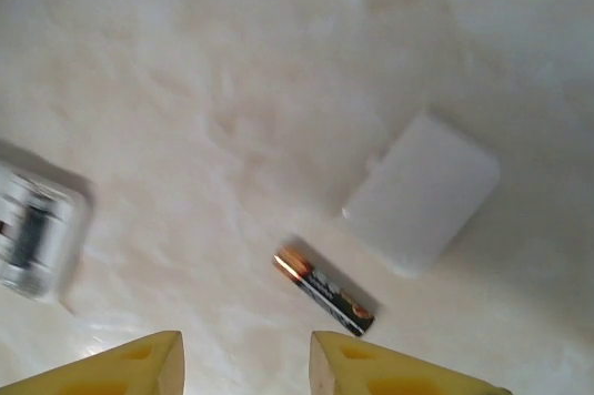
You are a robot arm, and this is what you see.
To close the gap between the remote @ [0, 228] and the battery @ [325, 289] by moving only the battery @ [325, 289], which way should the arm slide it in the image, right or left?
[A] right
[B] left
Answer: [B]
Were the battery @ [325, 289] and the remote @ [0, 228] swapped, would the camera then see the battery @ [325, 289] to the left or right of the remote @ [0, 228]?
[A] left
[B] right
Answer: [A]
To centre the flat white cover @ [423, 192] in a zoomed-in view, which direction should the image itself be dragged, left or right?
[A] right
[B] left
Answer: [B]
